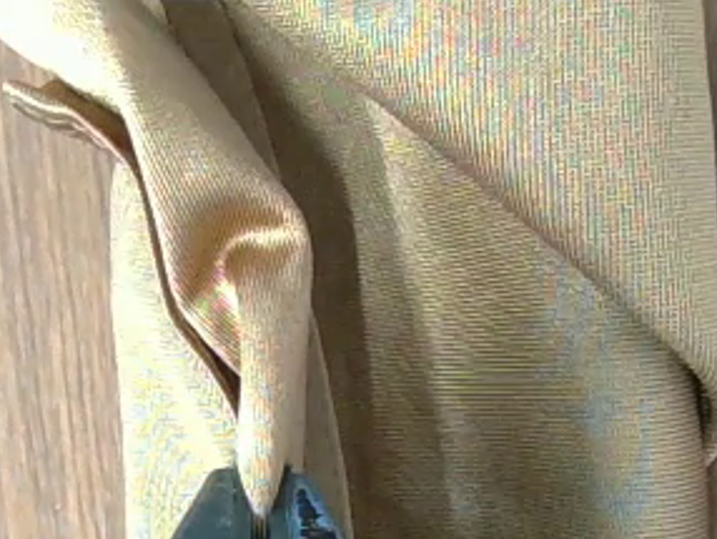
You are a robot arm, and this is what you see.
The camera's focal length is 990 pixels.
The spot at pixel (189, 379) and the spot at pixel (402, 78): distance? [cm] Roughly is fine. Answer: 5 cm
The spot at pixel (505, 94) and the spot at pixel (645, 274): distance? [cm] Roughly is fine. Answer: 3 cm
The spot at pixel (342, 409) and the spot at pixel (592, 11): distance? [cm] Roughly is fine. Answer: 6 cm
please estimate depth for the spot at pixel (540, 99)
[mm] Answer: 129 mm
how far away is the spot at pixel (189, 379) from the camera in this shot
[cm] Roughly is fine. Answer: 15 cm
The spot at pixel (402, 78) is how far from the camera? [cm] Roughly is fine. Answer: 14 cm
